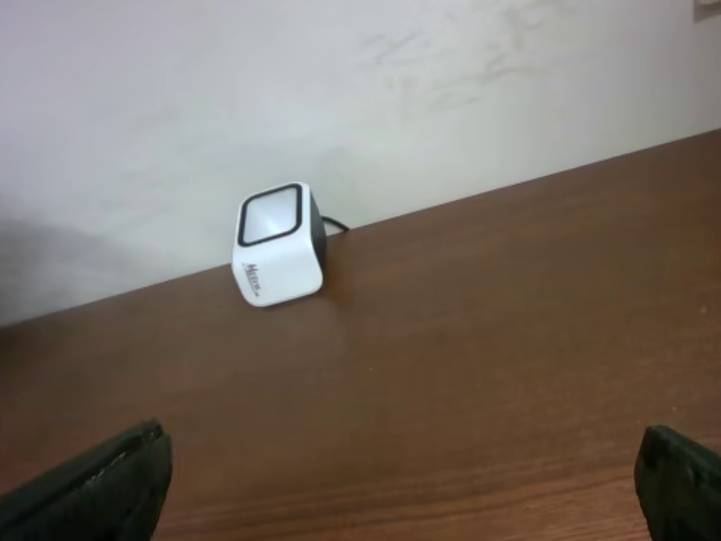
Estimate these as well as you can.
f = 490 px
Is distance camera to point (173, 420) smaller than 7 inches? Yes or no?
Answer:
no
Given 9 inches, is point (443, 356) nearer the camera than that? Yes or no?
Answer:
no
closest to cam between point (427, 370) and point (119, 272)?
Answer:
point (427, 370)
